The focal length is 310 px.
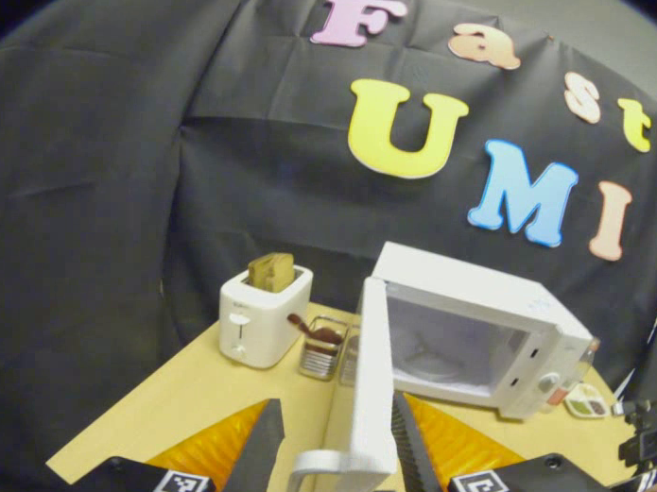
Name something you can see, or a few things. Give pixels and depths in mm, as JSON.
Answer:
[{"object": "bread slice", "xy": [271, 272], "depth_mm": 574}]

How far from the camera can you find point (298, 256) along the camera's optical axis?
2.967 ft

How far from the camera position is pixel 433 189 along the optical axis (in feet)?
2.789

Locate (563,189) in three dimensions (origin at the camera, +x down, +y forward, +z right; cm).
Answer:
(-24.5, 77.3, 78.1)

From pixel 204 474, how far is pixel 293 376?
0.510 m

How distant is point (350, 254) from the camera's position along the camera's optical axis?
0.894 metres

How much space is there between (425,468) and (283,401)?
46.2cm

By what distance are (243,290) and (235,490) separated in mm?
486

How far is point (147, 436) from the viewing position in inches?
11.99

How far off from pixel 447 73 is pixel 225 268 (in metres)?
1.010

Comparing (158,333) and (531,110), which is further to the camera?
(158,333)

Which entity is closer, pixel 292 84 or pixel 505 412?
pixel 505 412

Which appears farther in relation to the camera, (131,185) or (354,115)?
(354,115)

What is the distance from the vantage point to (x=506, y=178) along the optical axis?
81.2 cm

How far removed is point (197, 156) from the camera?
843 mm

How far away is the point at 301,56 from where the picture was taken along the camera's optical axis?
782 mm

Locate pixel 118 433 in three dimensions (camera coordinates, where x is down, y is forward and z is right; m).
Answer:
(0.309, 0.287, -0.329)

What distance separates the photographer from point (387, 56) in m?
0.770
